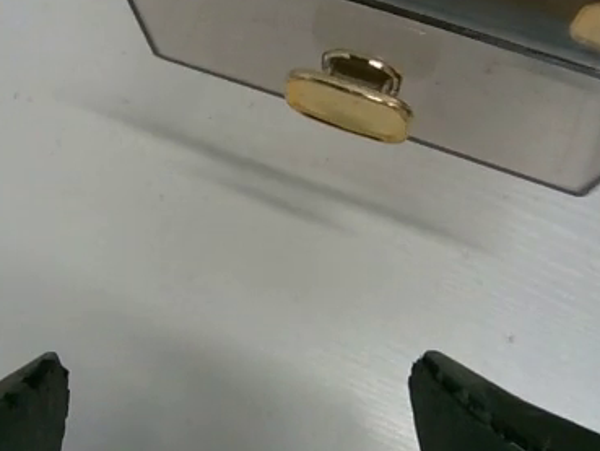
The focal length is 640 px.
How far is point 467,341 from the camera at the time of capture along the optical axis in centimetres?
28.2

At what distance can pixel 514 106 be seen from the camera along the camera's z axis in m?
0.18

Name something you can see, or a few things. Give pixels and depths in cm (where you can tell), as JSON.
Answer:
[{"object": "gold knob", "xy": [348, 95], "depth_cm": 18.3}, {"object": "clear drawer", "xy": [400, 51]}]

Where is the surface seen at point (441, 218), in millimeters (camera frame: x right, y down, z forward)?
(64, -3, 299)

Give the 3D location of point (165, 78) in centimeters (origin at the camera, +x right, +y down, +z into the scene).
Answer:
(-6.9, -7.4, 32.4)

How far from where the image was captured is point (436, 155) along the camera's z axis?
0.31 metres

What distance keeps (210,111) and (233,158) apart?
0.092 ft

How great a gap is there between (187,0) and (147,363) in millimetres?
159

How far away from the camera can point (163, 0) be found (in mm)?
201

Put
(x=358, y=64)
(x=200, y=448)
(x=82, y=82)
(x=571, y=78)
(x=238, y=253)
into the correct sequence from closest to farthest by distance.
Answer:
1. (x=571, y=78)
2. (x=358, y=64)
3. (x=200, y=448)
4. (x=238, y=253)
5. (x=82, y=82)

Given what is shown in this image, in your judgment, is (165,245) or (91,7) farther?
(91,7)

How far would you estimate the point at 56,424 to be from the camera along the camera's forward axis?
0.13 m

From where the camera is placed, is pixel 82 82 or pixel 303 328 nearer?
pixel 303 328

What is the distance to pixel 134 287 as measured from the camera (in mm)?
292

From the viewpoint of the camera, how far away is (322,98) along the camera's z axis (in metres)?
0.19

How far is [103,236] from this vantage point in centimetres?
29.9

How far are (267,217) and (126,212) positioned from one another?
0.224 feet

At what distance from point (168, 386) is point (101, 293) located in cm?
5.4
